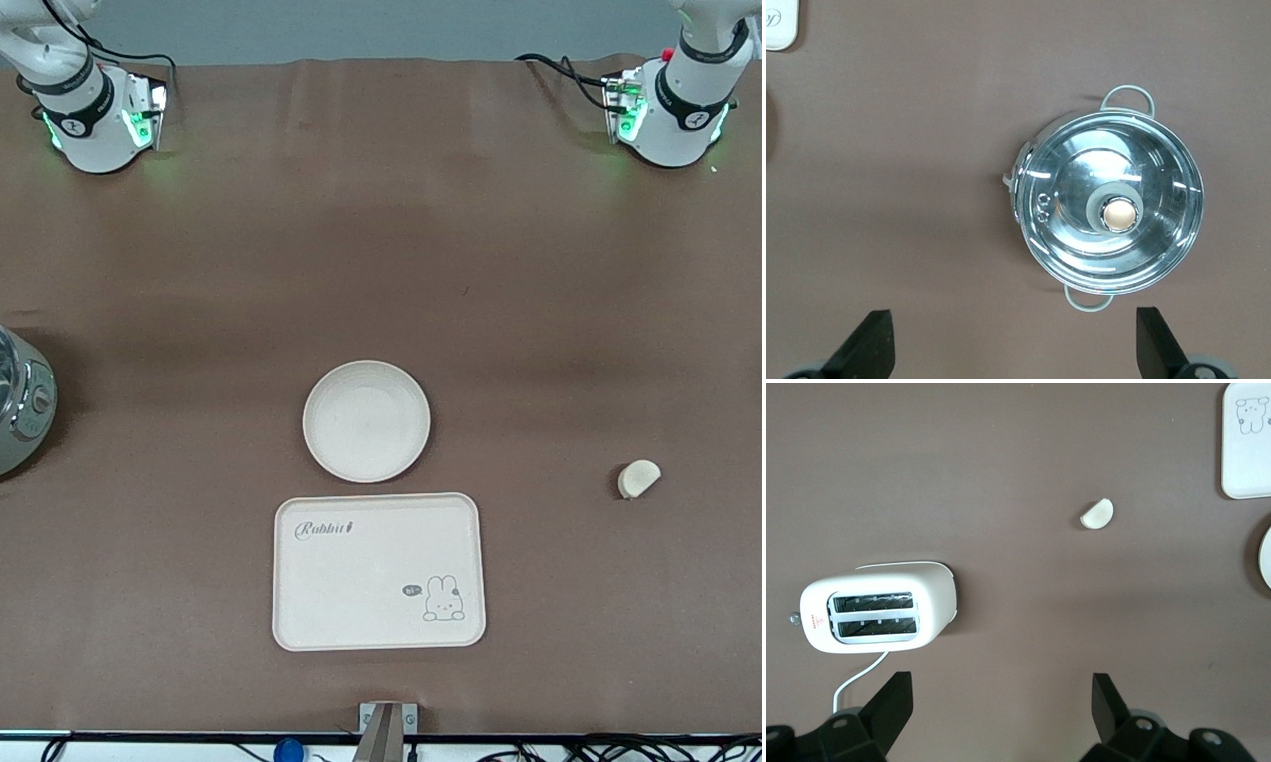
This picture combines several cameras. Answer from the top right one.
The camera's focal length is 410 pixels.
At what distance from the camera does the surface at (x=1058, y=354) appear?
708 mm
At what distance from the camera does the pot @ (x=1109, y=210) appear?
475 mm
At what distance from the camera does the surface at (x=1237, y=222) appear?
661 mm
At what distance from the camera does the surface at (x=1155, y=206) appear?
592 mm
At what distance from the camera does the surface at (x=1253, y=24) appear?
608 mm
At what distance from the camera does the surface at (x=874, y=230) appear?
679 mm
